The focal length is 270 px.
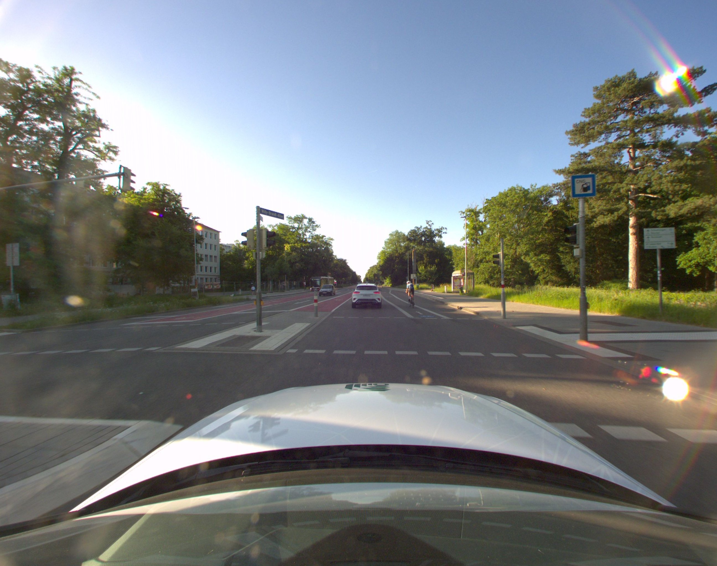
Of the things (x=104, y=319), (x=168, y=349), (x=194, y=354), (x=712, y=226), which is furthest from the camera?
(x=712, y=226)

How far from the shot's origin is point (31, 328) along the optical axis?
11.6 metres

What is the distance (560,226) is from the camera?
52.4 m

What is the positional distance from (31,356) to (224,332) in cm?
405

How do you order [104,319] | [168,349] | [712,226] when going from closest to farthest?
[168,349] < [104,319] < [712,226]

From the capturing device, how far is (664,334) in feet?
24.1

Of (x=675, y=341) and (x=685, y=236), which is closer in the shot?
(x=675, y=341)

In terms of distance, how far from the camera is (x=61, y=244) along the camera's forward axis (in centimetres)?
1892

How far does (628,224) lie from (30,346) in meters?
61.1

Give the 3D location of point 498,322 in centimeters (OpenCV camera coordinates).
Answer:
(526, 159, 1045)

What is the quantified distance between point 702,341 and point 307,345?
9582mm

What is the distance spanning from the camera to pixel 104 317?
14.7 meters

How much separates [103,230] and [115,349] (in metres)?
21.5

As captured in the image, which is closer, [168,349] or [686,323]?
[168,349]

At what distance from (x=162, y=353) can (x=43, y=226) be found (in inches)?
929

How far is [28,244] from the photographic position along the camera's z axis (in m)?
19.8

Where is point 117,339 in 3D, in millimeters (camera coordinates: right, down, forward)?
(-7500, 1735, 8162)

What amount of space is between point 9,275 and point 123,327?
12612 millimetres

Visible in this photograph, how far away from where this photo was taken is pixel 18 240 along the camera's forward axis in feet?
61.7

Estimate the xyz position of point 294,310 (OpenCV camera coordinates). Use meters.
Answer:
(-3.80, 1.57, 14.78)

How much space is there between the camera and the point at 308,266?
74.0 m

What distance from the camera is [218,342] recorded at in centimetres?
692

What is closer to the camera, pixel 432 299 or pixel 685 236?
pixel 432 299
